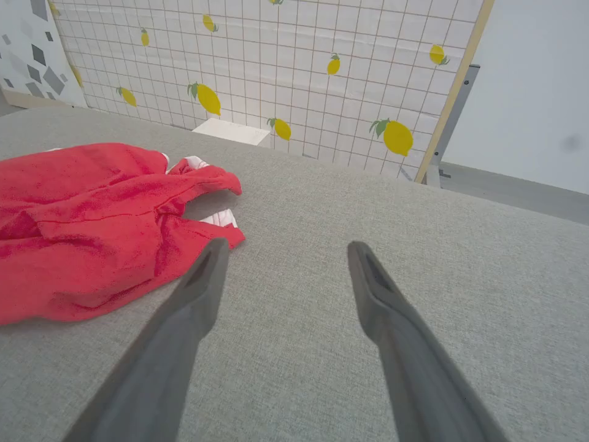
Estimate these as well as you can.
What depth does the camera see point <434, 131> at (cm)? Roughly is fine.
Approximately 78 centimetres.
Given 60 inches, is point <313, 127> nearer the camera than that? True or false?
true
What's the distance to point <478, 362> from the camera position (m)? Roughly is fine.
Somewhere near 0.21 metres.
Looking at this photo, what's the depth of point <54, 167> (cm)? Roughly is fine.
Maybe 26 centimetres.
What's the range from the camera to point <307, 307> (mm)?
226 millimetres from the camera.
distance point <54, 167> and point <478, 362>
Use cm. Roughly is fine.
Roughly 37 centimetres in a straight line.
